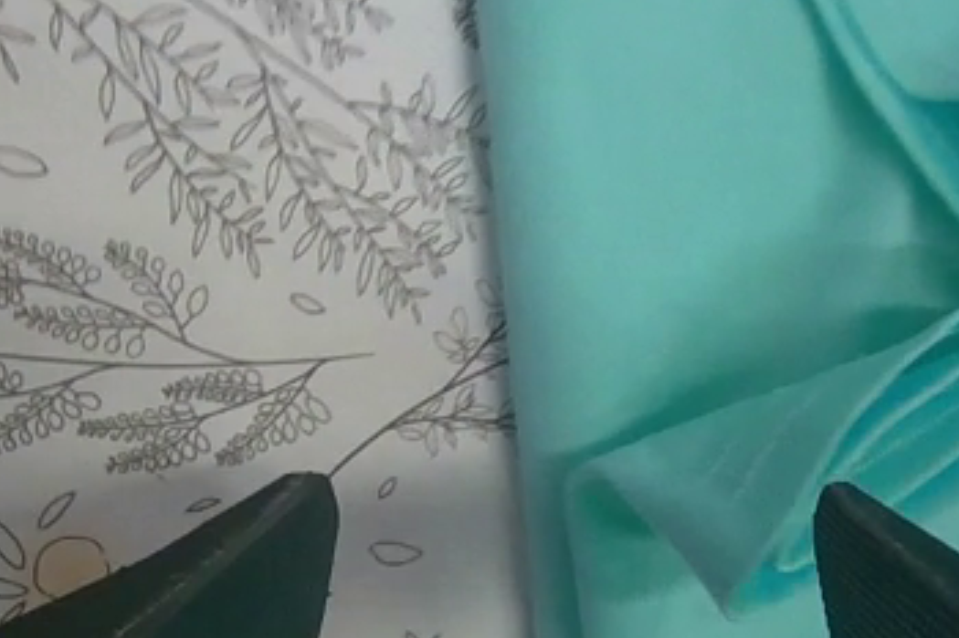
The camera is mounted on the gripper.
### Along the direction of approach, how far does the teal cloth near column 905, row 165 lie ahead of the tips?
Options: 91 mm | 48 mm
91 mm

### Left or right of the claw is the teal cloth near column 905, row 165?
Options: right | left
right

